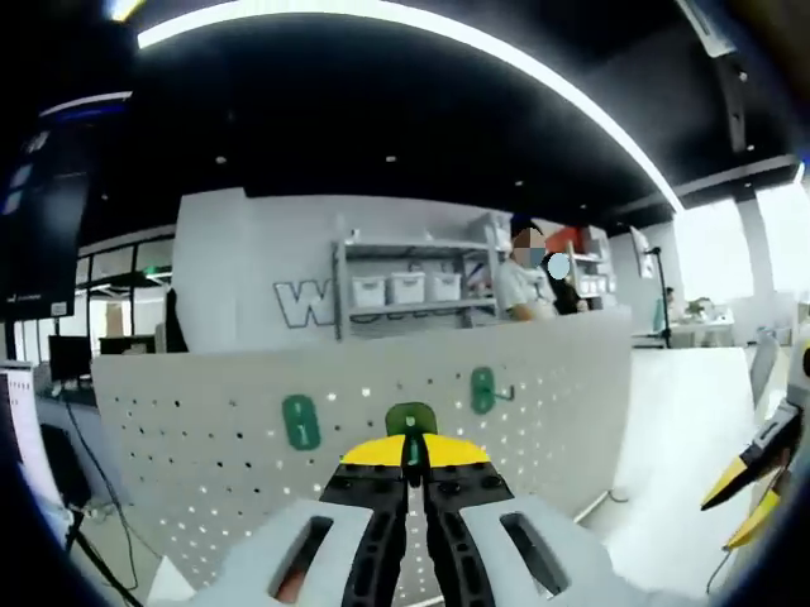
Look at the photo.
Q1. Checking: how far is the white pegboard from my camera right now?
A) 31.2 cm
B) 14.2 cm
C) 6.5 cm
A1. B) 14.2 cm

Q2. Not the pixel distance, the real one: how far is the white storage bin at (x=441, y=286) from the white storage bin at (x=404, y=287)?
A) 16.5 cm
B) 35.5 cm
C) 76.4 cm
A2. B) 35.5 cm

